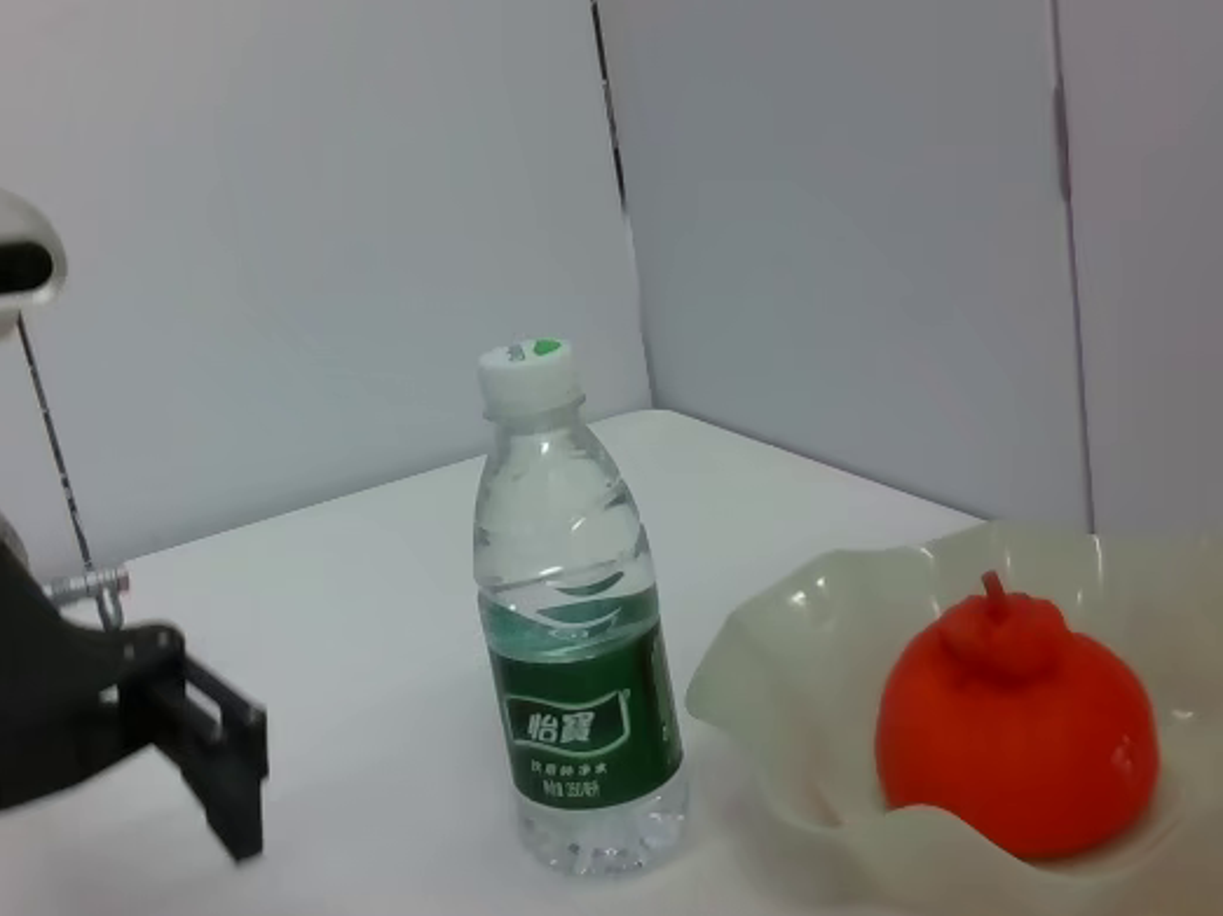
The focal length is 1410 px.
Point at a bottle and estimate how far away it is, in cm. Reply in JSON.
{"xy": [575, 657], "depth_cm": 44.9}
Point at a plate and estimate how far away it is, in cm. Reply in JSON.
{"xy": [825, 760], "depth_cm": 49.6}
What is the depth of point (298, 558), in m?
0.831
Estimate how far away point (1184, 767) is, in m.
0.473
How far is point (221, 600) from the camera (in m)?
0.785
